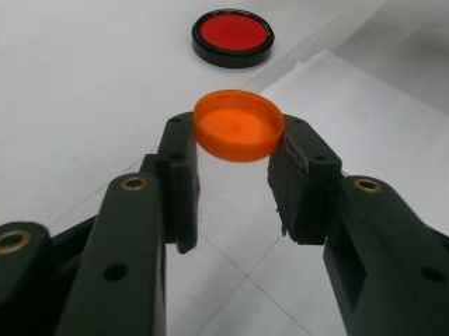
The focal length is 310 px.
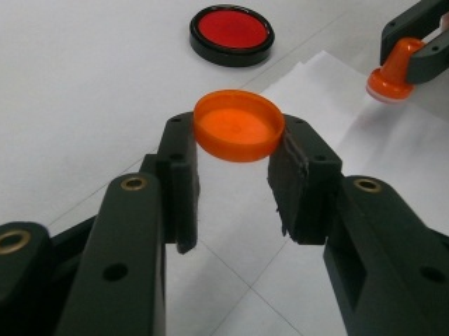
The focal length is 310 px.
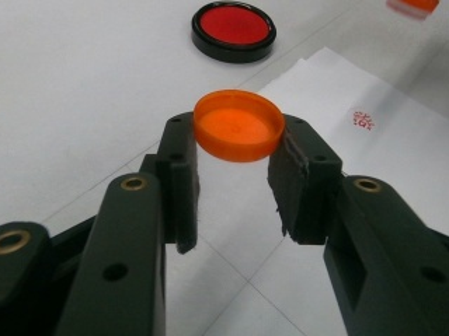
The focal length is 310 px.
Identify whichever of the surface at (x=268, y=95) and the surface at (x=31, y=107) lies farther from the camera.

The surface at (x=268, y=95) is farther.

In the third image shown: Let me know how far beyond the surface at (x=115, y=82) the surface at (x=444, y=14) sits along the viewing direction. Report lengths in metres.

Close to 0.120m.

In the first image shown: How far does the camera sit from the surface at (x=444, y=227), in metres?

Roughly 0.177m.

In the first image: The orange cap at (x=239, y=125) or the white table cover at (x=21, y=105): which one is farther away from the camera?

Looks like the white table cover.

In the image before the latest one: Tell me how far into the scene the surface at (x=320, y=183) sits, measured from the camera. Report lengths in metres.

Roughly 0.086m.

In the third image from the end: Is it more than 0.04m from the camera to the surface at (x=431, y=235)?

yes

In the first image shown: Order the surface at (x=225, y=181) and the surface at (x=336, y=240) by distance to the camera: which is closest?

It's the surface at (x=336, y=240).

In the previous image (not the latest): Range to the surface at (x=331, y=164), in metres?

The camera is 0.084m from the surface at (x=331, y=164).

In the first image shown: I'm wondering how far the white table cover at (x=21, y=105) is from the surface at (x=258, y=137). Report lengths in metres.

Looks like 0.183m.

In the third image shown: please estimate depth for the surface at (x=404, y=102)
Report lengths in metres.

The camera is 0.237m from the surface at (x=404, y=102).

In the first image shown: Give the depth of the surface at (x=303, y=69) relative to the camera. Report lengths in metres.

Depth: 0.252m.

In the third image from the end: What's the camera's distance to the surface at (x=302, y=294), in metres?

That's 0.149m.

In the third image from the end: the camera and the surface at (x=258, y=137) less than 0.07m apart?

no

